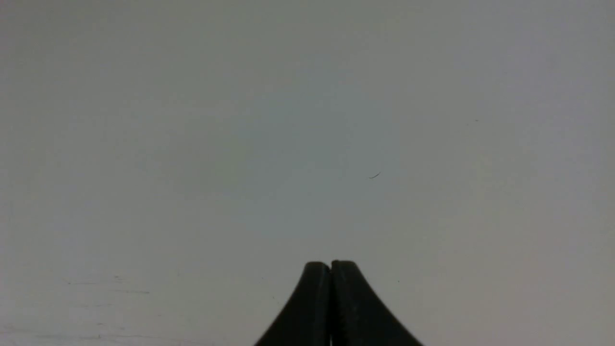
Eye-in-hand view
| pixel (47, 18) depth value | 0.344 meters. |
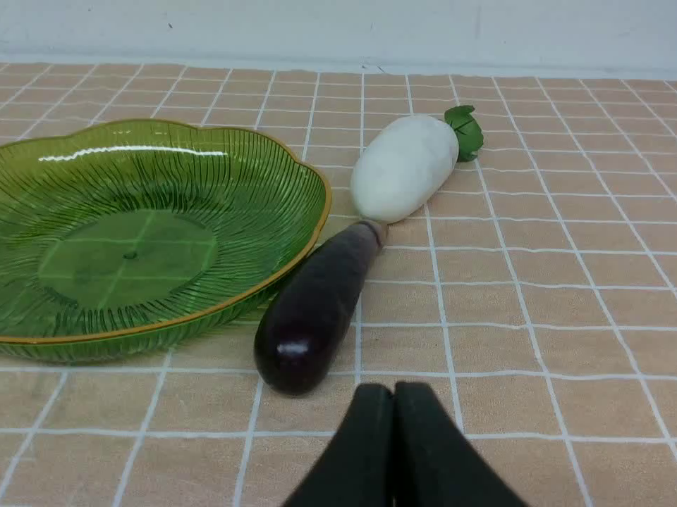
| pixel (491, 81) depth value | 0.700 meters. |
